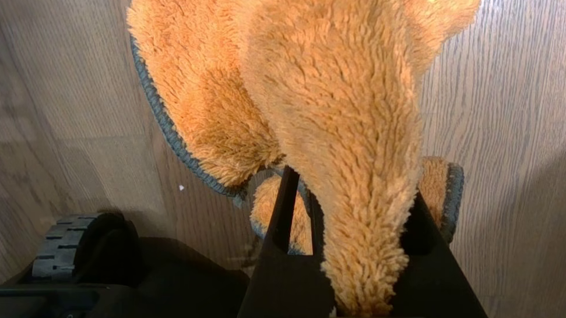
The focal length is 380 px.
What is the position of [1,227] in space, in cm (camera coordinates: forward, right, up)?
(59.4, -42.5, -10.3)

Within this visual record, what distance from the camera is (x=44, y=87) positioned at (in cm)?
49.0

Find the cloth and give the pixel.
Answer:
[310, 74]

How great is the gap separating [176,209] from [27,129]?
0.723 ft

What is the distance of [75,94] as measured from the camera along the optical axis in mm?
490

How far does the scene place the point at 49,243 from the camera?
1.518ft

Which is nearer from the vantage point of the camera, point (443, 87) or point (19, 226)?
point (443, 87)

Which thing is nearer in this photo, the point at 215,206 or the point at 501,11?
the point at 501,11

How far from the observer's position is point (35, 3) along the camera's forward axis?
44.6 cm

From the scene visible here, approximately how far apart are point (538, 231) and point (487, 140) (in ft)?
0.585

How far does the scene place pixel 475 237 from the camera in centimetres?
53.4

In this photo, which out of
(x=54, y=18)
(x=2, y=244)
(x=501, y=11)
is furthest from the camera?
(x=2, y=244)

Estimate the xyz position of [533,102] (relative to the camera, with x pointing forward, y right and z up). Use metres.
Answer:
(0.443, 0.312, 0.072)

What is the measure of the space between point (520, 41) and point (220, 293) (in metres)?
0.502

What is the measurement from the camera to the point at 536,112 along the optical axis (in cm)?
44.9

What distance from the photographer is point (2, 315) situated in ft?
1.177

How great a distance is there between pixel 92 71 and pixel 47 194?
208mm

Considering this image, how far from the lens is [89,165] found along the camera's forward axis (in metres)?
0.533
